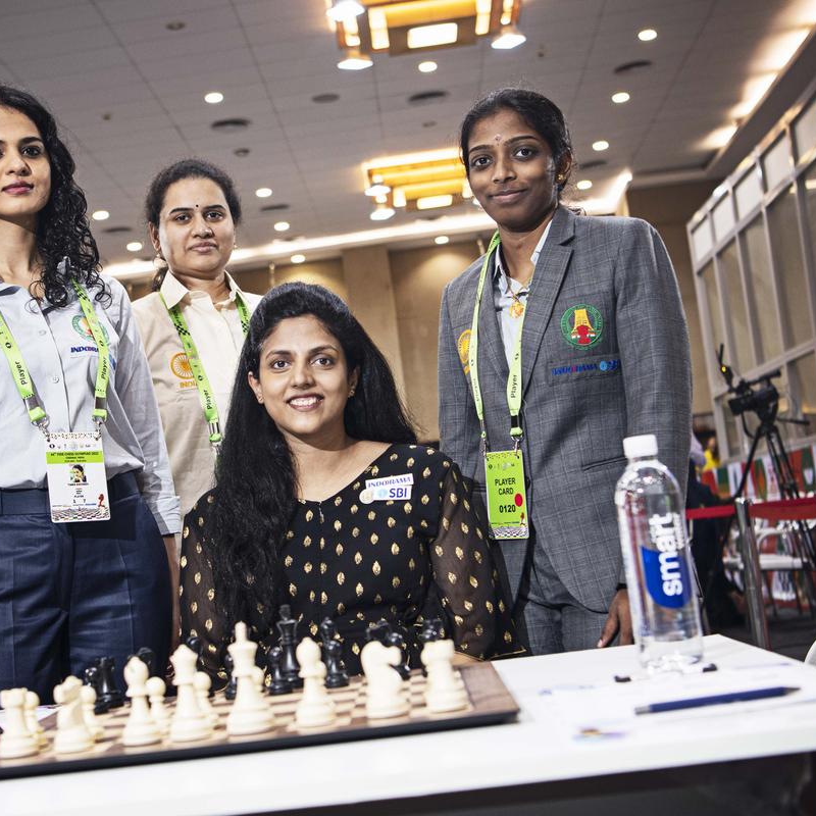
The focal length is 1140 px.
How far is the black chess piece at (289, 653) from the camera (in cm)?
138.5
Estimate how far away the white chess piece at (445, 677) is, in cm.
109.2
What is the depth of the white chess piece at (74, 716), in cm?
112.6
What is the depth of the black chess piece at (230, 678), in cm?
136.1
